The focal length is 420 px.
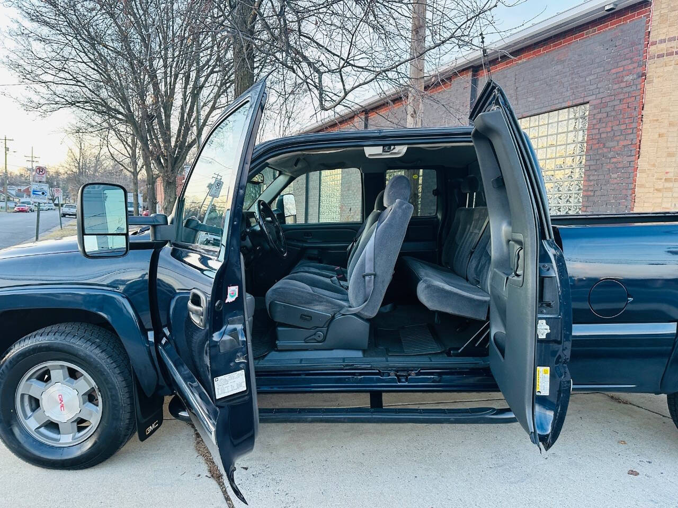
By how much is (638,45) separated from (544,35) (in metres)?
1.53

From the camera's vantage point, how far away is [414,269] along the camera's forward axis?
3.50 m

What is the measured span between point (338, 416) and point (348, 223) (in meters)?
2.55

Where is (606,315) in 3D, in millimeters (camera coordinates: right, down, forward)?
(1414, 326, 2217)

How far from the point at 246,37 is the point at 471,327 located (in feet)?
13.6

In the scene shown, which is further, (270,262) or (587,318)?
(270,262)

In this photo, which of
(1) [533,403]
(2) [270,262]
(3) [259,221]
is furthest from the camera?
(2) [270,262]

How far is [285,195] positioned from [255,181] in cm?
49

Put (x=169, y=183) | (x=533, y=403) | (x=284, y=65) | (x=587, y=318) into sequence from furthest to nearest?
(x=169, y=183)
(x=284, y=65)
(x=587, y=318)
(x=533, y=403)

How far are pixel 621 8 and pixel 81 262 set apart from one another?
7640 mm

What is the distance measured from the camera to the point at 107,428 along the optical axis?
229 cm

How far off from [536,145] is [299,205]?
211 inches

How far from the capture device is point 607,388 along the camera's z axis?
2.30m

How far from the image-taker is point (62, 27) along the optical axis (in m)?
6.78

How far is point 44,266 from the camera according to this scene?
2.27 meters

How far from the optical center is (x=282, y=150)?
8.73 ft

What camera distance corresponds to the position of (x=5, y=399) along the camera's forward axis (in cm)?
231

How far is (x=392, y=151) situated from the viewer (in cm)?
274

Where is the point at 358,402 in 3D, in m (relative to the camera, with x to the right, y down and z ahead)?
(0.15, 1.12, 3.14)

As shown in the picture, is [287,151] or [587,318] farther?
[287,151]

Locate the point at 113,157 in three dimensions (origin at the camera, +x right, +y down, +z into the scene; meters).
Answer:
(-8.40, -3.58, 15.63)

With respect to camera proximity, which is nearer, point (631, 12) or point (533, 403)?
point (533, 403)

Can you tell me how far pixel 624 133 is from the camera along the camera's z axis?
6.22 metres
